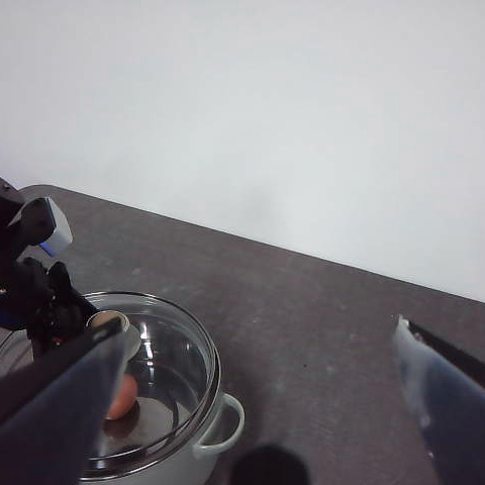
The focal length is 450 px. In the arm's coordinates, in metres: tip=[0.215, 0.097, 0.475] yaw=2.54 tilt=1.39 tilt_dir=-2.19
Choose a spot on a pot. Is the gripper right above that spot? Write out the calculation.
Pot: at (204, 445)
Spot straight below the gripper: below the image
Gap right in the image ≈ -0.019 m
Gap up in the image ≈ 0.188 m
Image right, in the arm's axes = (cos(yaw), sin(yaw)) = (cos(2.54), sin(2.54)) = (-0.824, 0.566)
Image up, in the arm's axes = (-sin(yaw), cos(yaw)) = (-0.566, -0.824)
Move = gap right * image right + gap up * image up = -0.019 * (-0.824, 0.566) + 0.188 * (-0.566, -0.824) = (-0.091, -0.166) m
New position = tip + move = (0.215, 0.097) + (-0.091, -0.166) = (0.124, -0.069) m
Length of the move = sqrt((-0.091)^2 + (-0.166)^2) = 0.189 m
Lined up (within 0.02 m)? 0.189 >= 0.02, so no
